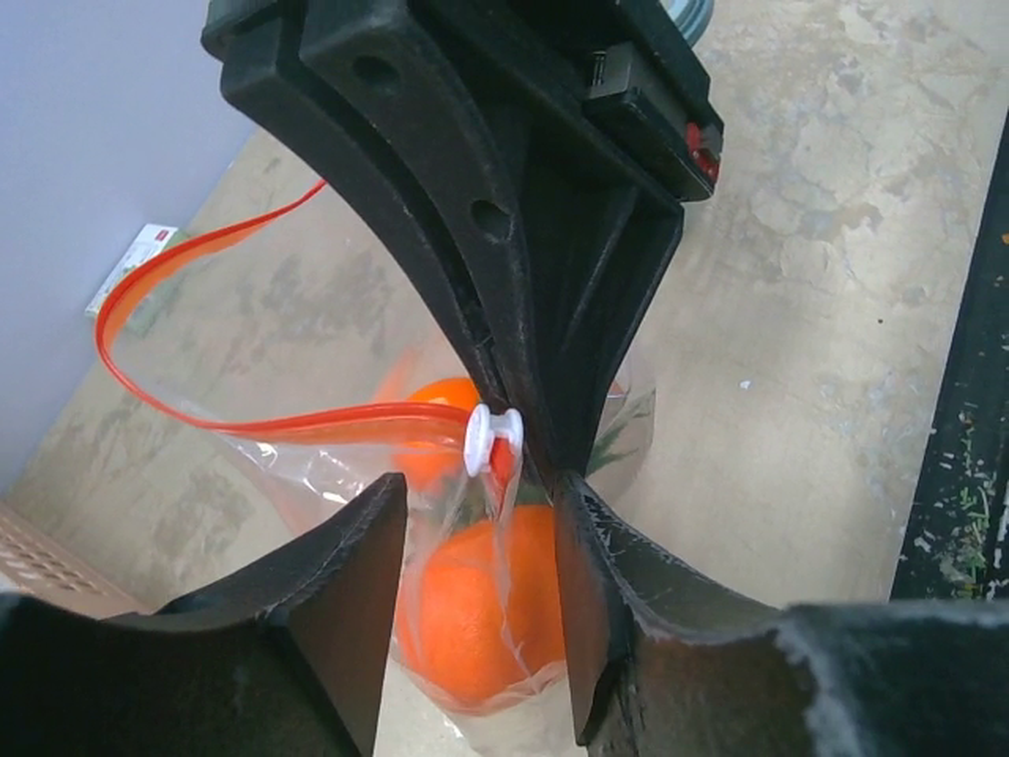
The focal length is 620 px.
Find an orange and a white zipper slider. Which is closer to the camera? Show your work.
Orange: at (453, 645), depth ≈ 15.7 cm
White zipper slider: at (484, 426), depth ≈ 13.6 cm
Comparison: 13.6 < 15.7
Closer: white zipper slider
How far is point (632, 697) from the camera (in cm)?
6.6
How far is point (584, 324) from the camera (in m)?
0.149
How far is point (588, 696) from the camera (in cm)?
9.7
